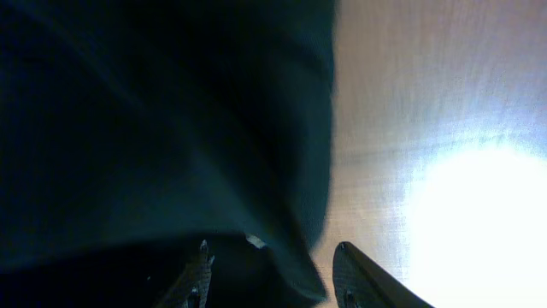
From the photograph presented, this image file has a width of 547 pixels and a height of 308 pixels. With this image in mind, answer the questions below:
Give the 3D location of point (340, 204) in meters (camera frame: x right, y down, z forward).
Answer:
(0.043, 0.032, 0.171)

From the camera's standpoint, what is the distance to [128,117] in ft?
0.526

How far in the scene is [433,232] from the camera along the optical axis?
164 millimetres

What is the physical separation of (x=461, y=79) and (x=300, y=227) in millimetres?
120

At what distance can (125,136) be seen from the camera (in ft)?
0.537

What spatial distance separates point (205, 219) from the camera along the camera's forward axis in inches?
7.11

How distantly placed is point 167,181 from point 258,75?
0.086m

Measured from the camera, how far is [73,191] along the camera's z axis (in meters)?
0.173

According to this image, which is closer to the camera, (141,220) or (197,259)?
(197,259)

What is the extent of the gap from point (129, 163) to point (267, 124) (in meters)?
0.088

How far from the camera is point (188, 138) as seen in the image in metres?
0.161

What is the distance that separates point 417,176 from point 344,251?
0.309 ft

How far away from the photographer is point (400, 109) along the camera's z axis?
14.3cm

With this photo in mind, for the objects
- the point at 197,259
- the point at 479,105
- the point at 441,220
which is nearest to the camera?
the point at 197,259

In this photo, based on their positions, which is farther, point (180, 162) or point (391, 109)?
point (180, 162)

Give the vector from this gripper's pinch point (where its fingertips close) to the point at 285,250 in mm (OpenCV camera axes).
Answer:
(9, 28, 85)

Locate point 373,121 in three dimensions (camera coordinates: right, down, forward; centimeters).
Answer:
(5.5, -1.7, 14.8)

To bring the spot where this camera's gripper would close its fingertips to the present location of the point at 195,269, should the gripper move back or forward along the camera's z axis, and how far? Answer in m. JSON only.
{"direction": "back", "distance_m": 0.017}

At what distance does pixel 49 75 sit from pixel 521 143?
0.828 feet

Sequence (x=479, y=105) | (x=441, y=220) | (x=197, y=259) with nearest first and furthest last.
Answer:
(x=197, y=259)
(x=479, y=105)
(x=441, y=220)

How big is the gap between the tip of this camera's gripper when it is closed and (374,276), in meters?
0.038

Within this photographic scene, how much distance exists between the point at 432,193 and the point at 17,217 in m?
0.254

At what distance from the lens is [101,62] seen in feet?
0.489

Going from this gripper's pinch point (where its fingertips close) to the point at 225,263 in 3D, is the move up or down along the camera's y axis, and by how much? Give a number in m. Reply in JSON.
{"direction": "down", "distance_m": 0.040}

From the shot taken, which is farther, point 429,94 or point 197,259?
point 429,94

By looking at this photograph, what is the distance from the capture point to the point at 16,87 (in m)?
0.155

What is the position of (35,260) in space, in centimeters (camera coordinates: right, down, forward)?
(-15.5, 7.1, 18.1)
